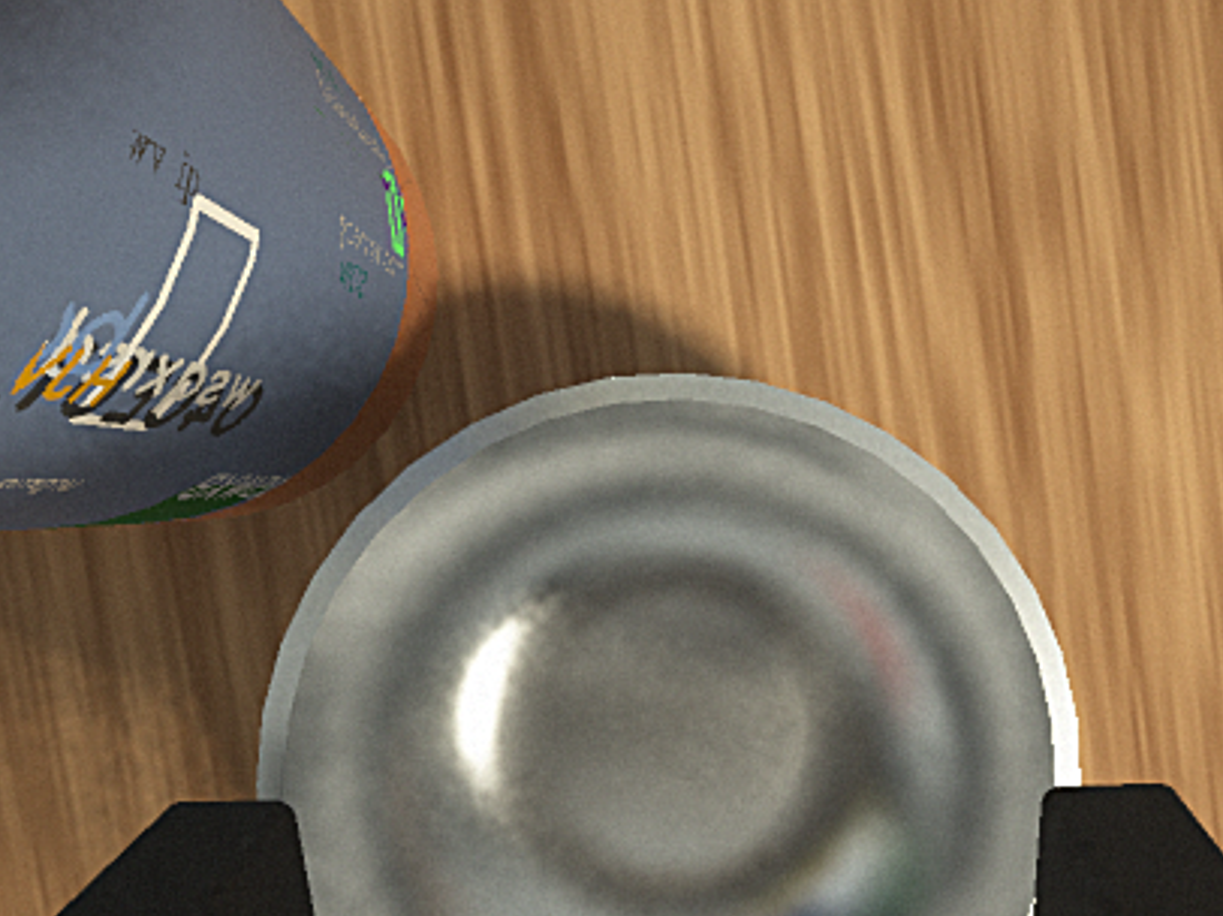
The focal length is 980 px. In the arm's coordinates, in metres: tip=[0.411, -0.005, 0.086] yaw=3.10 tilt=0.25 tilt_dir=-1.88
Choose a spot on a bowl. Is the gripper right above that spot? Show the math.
Bowl: pixel (670, 775)
Where the gripper would land: (675, 764)
Gap right in the image ≈ -0.001 m
Gap up in the image ≈ -0.002 m
Image right, in the arm's axes = (cos(yaw), sin(yaw)) = (cos(3.10), sin(3.10)) = (-0.999, 0.042)
Image up, in the arm's axes = (-sin(yaw), cos(yaw)) = (-0.042, -0.999)
Move = gap right · image right + gap up · image up = -0.001 · (-0.999, 0.042) + (-0.002) · (-0.042, -0.999) = (0.001, 0.002) m
Goal = tip + move = (0.411, -0.005) + (0.001, 0.002) = (0.412, -0.003) m
Length of the move = √(0.001² + 0.002²) = 0.002 m
Lined up (within 0.02 m)? 0.002 < 0.02, so yes
